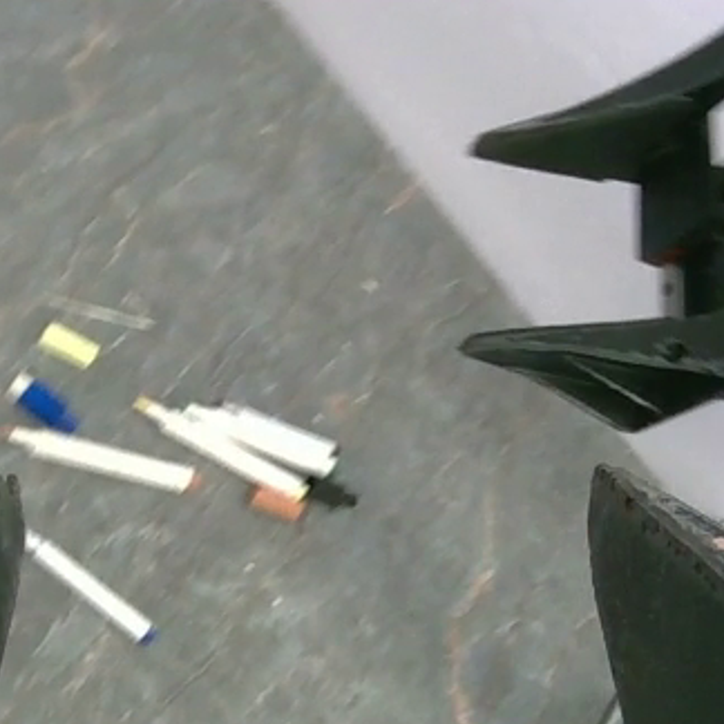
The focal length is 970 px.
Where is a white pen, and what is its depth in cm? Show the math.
Position in the image: (191, 432)
Edge pixels: (137, 400), (304, 496)
Size in the image = √((304 − 137)² + (496 − 400)²) = 193 px
True size ≈ 11.2 cm
Distance from the camera = focal length × true size ÷ size in the image = 970 × 11.2 ÷ 193 = 56.3 cm
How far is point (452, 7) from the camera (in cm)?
80.8
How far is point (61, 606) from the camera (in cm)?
46.3
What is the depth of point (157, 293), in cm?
60.1
